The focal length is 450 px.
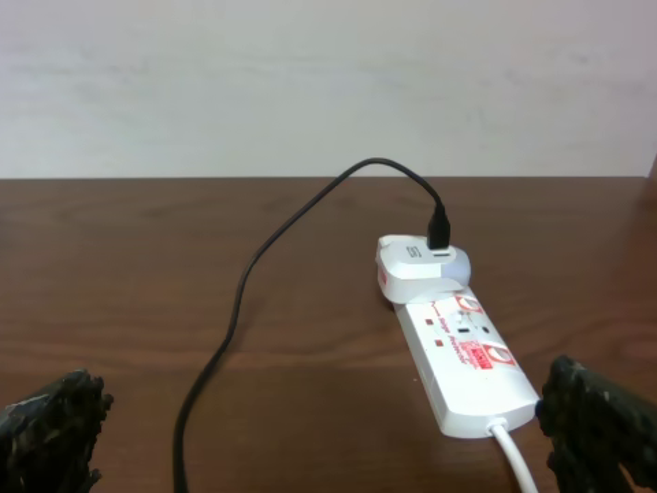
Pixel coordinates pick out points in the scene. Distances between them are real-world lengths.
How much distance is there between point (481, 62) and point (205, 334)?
48.2 cm

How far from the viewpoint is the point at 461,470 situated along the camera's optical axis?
0.839 feet

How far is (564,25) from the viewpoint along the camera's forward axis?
0.56 m

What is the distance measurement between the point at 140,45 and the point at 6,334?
0.36 m

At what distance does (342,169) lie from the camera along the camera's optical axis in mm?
627

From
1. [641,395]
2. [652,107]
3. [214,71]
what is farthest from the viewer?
[652,107]

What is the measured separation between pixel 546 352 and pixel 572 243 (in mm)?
198

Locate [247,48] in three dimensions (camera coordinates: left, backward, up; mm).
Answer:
(99, -533, 240)

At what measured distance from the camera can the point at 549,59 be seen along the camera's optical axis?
58.5 cm

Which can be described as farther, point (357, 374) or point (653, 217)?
point (653, 217)

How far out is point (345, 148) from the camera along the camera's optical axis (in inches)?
24.10

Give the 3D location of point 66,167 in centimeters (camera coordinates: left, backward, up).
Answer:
(35.1, -57.7, 10.6)

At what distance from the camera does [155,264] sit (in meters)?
0.42

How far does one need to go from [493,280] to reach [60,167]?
0.55 m

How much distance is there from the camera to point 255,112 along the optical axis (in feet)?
1.88

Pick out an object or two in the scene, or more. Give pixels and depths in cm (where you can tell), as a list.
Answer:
- white adapter (420,264): 34.0 cm
- socket (457,341): 31.2 cm
- cable (234,308)

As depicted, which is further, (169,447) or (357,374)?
(357,374)

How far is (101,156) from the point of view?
0.57 meters
